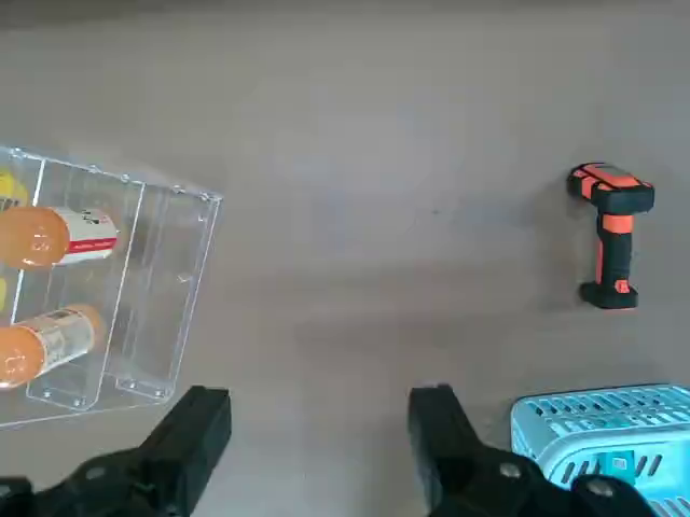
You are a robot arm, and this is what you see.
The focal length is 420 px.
Range to the point at (464, 79), in centimeters? Answer: 56.8
Find the distance between the point at (587, 374) and the camera. (Unit: centimeters) Answer: 61.6
What's the distance from my viewpoint to the point at (386, 123), in centimeters? Answer: 57.7
Find out if the point at (262, 465) is farther than 50 cm from the camera
True or false? Answer: true
How far away from the viewer does the point at (253, 428) sit, in centimeters? Answer: 63.5
Depth reading at the point at (583, 362), in centimeters? Answer: 61.4
